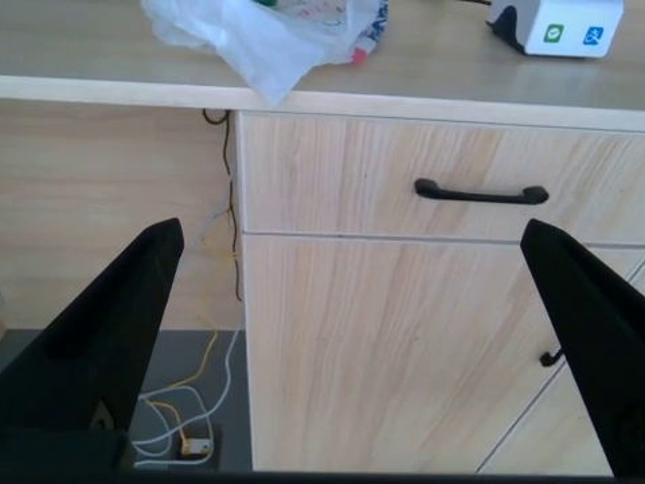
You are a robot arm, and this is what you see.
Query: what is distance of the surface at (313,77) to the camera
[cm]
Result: 36.2 cm
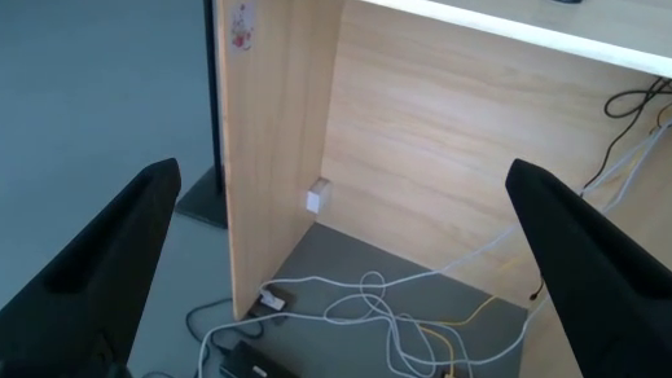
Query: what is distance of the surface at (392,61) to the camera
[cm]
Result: 103.5 cm
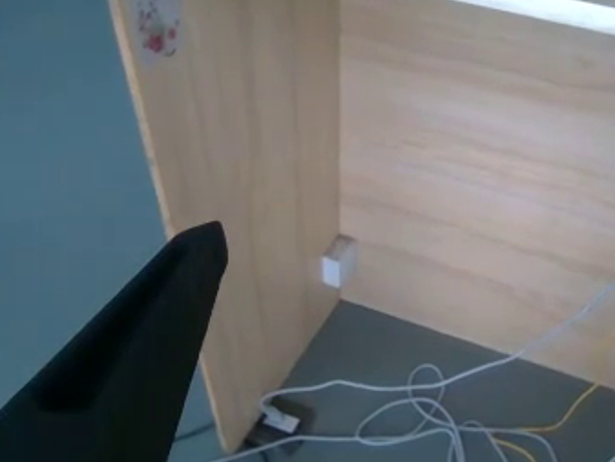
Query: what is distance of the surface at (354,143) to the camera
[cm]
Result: 115.1 cm
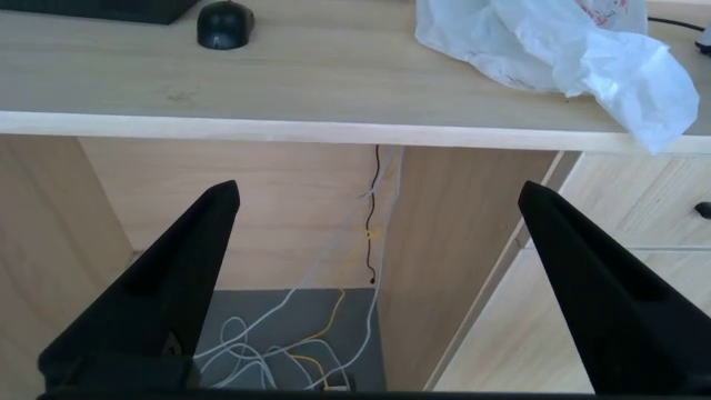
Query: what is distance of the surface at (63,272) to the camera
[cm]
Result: 76.4 cm
